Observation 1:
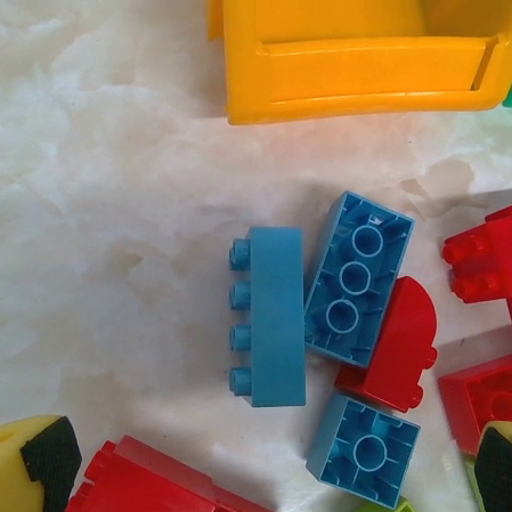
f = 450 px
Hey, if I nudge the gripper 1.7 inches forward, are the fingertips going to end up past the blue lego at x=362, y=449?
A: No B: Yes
A: No

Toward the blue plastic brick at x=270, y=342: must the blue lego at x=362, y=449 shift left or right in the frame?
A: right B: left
B: left

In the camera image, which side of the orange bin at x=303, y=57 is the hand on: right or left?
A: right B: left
B: left

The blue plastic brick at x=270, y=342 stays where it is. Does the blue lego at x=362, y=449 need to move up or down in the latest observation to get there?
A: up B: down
A: up

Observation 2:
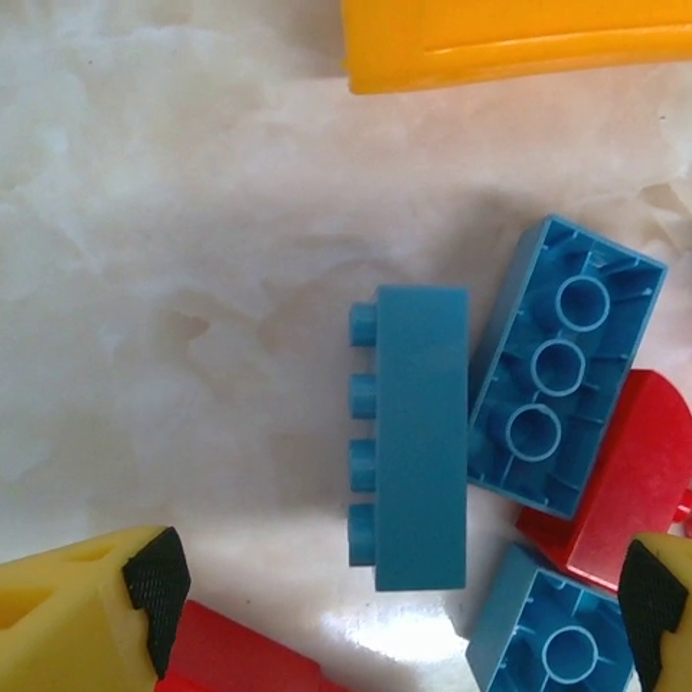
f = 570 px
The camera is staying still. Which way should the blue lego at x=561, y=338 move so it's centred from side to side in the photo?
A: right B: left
B: left

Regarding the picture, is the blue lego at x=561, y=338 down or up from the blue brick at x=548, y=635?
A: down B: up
B: up

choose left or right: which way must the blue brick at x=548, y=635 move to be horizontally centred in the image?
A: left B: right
A: left

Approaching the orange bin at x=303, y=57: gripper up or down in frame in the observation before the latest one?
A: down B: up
B: up

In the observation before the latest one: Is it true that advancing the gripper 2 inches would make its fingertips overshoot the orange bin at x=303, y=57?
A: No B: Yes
A: No

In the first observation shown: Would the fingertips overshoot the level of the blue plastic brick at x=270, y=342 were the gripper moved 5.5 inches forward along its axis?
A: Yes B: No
A: Yes

